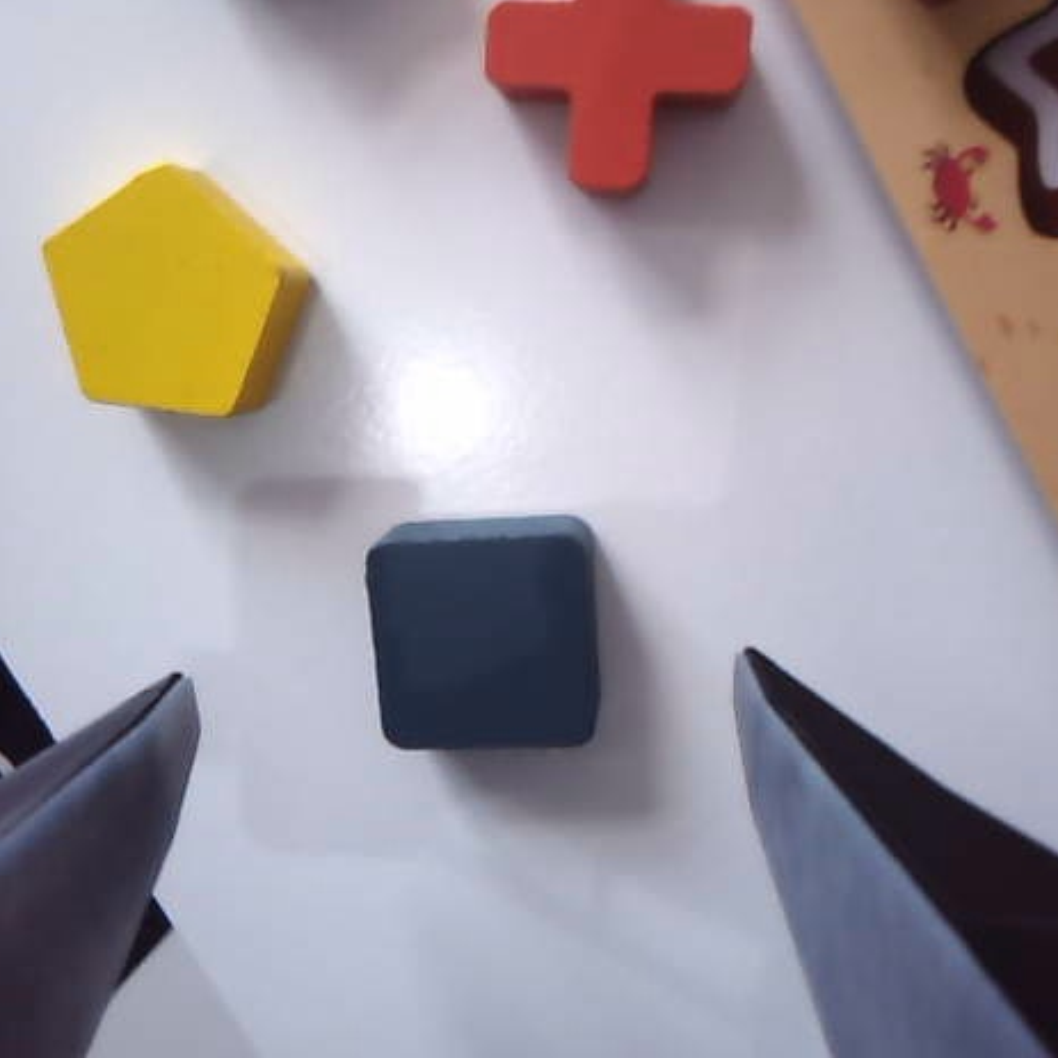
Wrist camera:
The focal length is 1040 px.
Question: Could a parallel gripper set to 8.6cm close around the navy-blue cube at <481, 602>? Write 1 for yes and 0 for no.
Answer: 1

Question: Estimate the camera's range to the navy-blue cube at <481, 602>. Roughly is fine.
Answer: approximately 17cm

